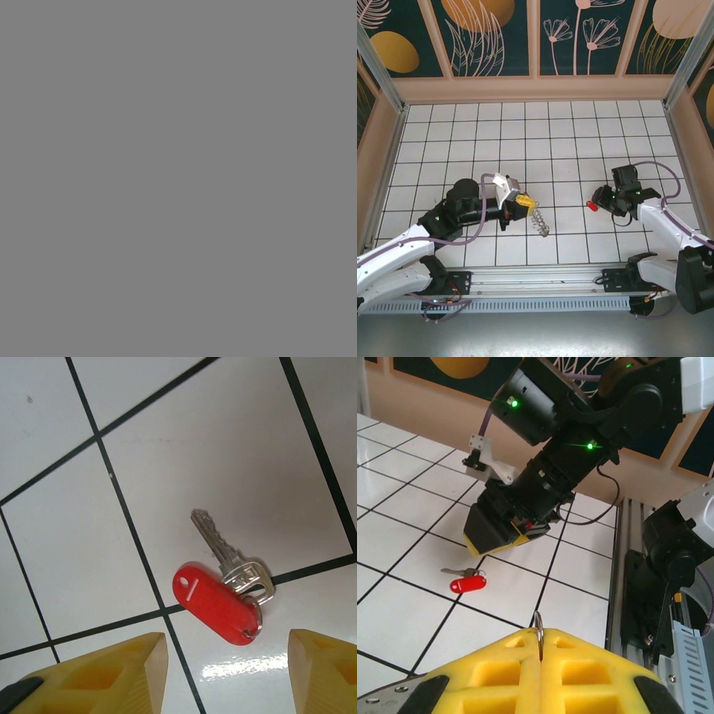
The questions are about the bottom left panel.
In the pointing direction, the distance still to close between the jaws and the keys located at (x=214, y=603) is 4 centimetres.
